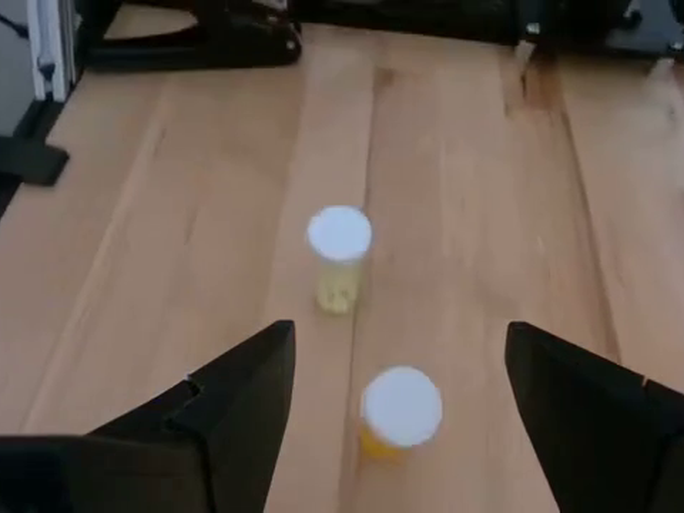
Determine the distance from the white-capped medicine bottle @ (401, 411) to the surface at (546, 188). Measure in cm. 19.5
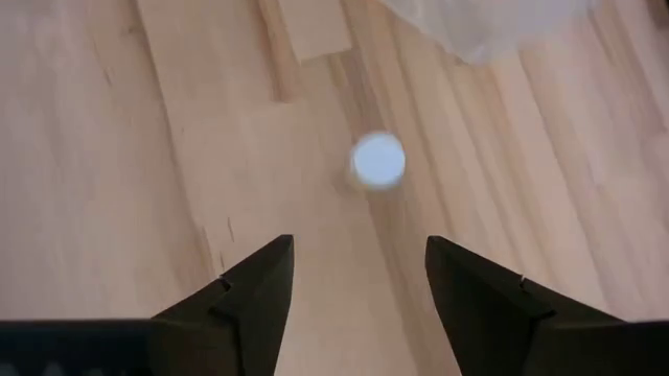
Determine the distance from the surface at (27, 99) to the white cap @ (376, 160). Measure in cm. 22.8
